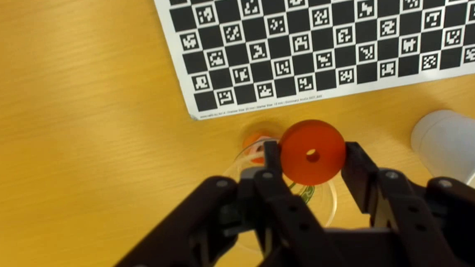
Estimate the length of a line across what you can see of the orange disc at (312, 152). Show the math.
Real size ≈ 3.6 cm
Edge pixels: (309, 120), (316, 184)
Apparent size = √((316 − 309)² + (184 − 120)²) = 64 px
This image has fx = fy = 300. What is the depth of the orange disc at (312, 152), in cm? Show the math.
Distance = focal length × real size ÷ apparent size = 300 × 3.6 ÷ 64 = 16.9 cm
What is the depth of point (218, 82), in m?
0.295
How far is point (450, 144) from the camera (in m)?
0.266
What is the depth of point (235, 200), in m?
0.117
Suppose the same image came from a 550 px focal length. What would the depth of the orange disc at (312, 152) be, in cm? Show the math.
Distance = focal length × real size ÷ apparent size = 550 × 3.6 ÷ 64 = 30.9 cm
